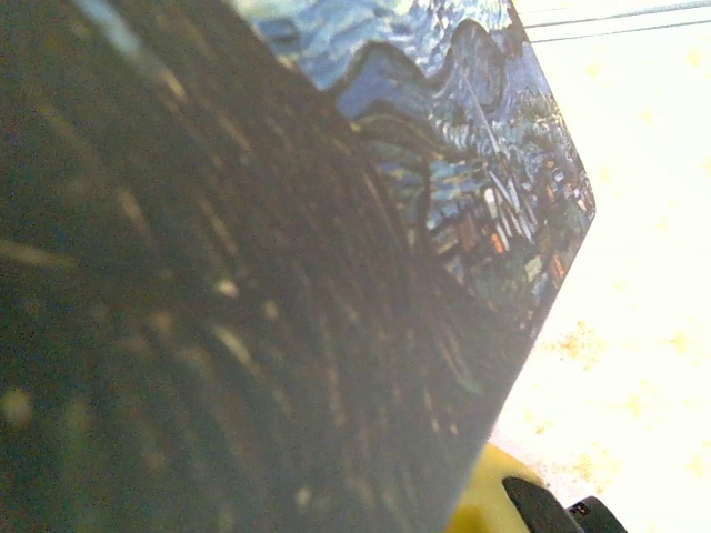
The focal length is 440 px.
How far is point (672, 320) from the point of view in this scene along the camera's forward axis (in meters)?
0.52

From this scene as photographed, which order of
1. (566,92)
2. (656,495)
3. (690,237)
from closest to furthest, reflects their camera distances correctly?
(656,495), (690,237), (566,92)

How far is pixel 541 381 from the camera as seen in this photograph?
1.731ft

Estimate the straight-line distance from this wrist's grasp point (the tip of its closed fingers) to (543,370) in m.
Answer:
0.50

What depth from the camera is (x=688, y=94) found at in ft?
1.80

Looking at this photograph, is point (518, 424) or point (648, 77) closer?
point (518, 424)

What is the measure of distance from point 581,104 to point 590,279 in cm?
22.9

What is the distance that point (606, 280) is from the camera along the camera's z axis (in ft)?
1.75

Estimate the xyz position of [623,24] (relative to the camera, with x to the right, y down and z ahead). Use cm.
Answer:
(34.6, -30.7, 54.7)

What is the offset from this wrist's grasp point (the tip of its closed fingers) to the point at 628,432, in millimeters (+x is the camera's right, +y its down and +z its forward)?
(325, 159, 415)

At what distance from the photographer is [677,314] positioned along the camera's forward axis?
51.8 cm

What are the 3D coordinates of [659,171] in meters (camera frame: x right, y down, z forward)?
(0.388, -0.120, 0.542)

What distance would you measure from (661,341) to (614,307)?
65 millimetres

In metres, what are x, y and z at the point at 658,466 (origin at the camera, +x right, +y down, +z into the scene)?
(0.356, 0.230, 0.500)

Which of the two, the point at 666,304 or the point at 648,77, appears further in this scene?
the point at 648,77

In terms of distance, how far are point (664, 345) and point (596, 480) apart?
17.9cm

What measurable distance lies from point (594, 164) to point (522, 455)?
0.37 metres

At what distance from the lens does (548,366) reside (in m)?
0.53

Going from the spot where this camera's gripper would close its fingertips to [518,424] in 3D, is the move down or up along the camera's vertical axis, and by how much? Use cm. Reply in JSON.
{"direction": "down", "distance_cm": 15.5}

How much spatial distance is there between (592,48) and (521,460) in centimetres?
53.5

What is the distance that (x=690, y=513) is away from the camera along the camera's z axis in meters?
0.49

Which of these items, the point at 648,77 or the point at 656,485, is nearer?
the point at 656,485

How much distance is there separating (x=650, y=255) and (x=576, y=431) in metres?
0.23

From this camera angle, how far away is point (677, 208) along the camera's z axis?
1.753 feet

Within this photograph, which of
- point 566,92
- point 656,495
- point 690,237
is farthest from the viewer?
point 566,92

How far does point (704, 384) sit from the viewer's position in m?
0.51
